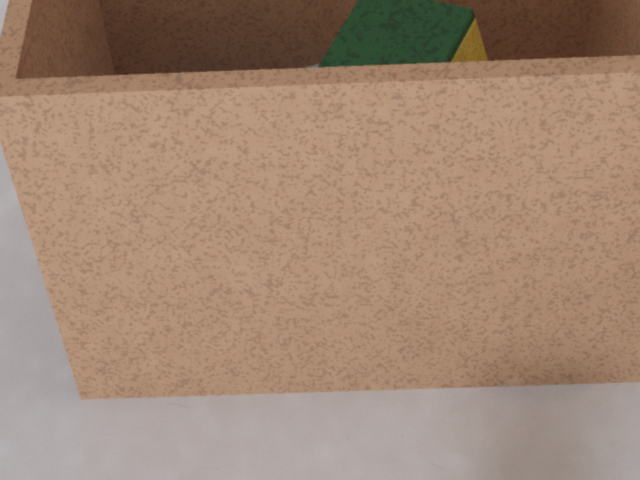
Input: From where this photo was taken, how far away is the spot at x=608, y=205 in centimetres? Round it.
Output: Around 61 centimeters.
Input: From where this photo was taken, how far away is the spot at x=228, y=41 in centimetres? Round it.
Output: Around 78 centimeters.
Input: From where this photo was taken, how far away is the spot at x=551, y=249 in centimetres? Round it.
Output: Around 63 centimeters.
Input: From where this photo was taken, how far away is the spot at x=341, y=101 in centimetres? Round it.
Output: Around 56 centimeters.
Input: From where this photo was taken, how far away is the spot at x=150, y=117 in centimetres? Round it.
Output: Around 56 centimeters.
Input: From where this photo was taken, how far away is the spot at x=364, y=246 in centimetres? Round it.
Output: Around 63 centimeters.
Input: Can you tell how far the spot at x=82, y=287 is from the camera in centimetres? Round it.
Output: Around 65 centimeters.
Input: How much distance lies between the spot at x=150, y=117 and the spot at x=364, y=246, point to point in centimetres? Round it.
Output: Around 12 centimeters.
